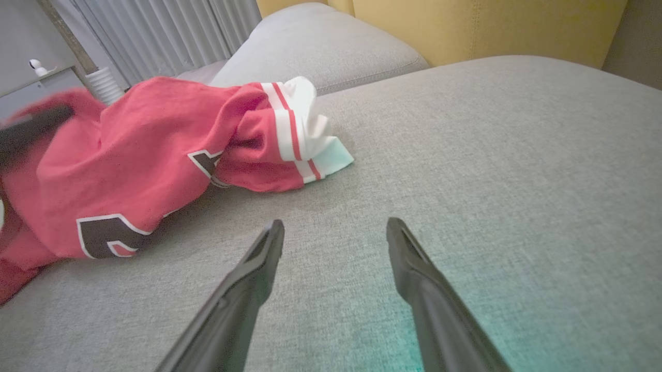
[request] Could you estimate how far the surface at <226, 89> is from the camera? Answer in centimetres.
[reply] 18.4
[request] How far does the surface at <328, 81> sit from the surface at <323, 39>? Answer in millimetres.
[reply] 290
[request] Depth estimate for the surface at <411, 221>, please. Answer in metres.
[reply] 0.147
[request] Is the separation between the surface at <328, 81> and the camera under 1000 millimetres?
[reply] Yes.
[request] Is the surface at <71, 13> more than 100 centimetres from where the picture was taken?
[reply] Yes.
